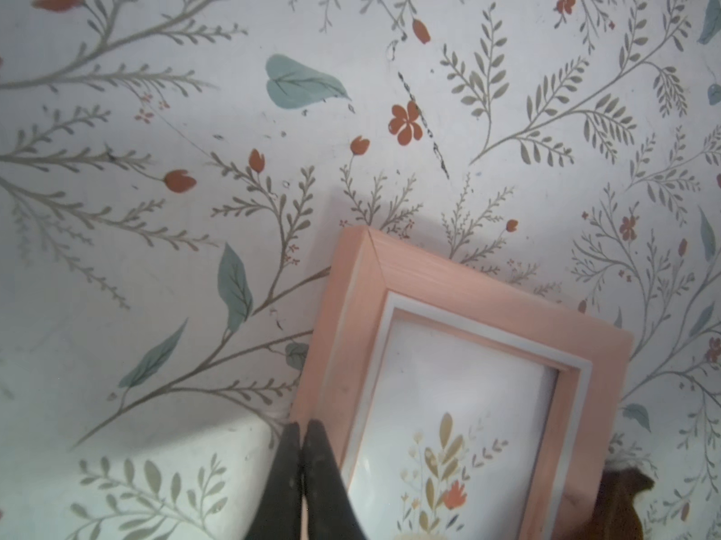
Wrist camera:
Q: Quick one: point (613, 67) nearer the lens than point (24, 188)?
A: no
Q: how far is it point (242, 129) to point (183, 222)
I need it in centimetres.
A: approximately 3.5 cm
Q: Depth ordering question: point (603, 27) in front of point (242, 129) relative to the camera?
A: no
